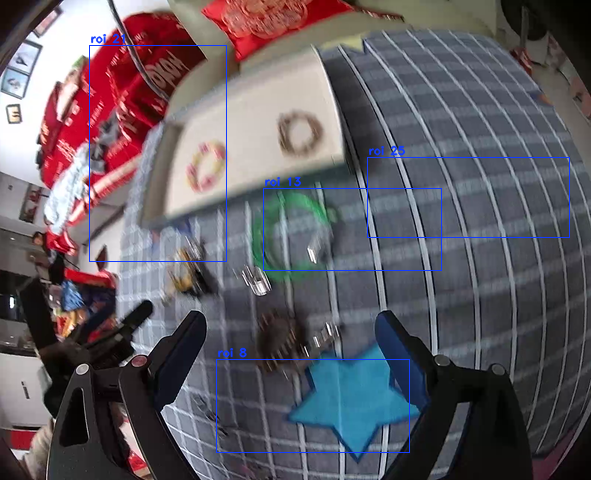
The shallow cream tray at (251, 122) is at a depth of 25.7 cm.
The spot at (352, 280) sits 17.6 cm from the camera.
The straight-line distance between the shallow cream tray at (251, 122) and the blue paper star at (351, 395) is 32.0 cm.
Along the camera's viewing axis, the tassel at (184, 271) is 26.2 cm out.
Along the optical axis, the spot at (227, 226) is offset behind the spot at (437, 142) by 8.3 cm.
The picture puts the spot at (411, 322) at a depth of 14.9 cm.
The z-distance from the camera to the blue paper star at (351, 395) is 15.6 cm.
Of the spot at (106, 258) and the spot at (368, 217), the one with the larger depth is the spot at (106, 258).
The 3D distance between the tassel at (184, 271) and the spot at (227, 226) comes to 8.5 cm.
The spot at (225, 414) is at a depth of 20.2 cm.
